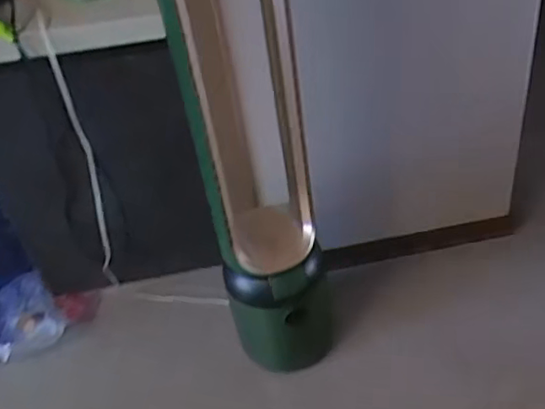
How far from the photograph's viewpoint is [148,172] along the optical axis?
1418 mm

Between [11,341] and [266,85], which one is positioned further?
[11,341]

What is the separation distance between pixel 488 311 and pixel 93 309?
107.7 centimetres

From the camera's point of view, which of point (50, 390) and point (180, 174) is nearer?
point (180, 174)

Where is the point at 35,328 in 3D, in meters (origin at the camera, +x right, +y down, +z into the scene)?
(-0.626, 0.329, 1.707)

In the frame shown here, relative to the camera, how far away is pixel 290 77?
113.8cm

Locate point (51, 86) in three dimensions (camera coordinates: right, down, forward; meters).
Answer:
(-0.452, -0.245, 1.279)

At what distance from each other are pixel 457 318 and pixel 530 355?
0.620 ft

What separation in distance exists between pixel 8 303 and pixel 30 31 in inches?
31.57

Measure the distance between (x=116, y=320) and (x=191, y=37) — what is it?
1040 mm

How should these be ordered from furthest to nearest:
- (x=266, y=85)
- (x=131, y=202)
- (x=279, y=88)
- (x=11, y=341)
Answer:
(x=11, y=341)
(x=131, y=202)
(x=266, y=85)
(x=279, y=88)

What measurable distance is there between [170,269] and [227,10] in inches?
30.43

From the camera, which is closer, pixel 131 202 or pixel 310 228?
pixel 310 228

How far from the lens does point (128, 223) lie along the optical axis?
1.498 m

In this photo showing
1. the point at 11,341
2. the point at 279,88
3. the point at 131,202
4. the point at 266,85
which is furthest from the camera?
the point at 11,341

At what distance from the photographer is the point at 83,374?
165.2 cm

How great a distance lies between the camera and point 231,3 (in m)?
1.107

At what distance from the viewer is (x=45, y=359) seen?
1670mm

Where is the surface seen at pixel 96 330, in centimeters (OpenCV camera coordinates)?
(-47.9, 34.4, 174.0)

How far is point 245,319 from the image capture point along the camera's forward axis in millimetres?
1551

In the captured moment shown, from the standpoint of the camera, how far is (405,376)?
1424mm

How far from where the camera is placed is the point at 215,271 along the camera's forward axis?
1.757 metres

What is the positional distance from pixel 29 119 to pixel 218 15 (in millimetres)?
481
